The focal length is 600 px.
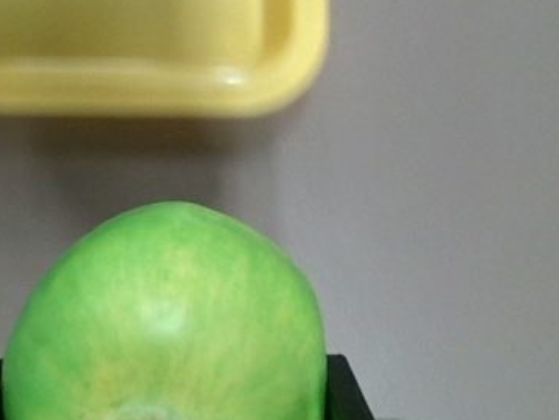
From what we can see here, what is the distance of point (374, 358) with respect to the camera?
0.279m

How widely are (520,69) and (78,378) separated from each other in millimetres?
250

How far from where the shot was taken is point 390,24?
0.279 meters

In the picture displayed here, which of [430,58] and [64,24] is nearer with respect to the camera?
[64,24]

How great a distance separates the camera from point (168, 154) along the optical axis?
266 millimetres

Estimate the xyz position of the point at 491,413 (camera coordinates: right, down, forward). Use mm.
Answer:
(93, 89, 286)

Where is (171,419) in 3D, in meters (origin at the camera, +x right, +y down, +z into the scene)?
(-0.020, 0.039, 0.114)

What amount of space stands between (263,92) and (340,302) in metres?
0.101

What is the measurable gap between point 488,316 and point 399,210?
61mm

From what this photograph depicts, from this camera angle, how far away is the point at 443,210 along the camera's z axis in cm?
28.3

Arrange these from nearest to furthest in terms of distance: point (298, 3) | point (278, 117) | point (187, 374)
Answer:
point (187, 374), point (298, 3), point (278, 117)

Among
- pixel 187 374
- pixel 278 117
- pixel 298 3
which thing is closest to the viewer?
pixel 187 374

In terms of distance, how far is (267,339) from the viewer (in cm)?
12.1

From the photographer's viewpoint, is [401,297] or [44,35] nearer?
[44,35]

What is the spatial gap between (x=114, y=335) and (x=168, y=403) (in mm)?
16

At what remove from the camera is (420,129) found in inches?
11.08

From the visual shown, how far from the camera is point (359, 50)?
27.7cm

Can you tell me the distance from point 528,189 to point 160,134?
170 mm

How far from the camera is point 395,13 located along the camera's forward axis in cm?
28.0

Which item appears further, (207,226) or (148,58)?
(148,58)

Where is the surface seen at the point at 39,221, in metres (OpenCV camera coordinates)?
(-0.107, 0.005, 0.258)

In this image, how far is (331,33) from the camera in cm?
27.6

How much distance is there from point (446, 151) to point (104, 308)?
20.6 cm
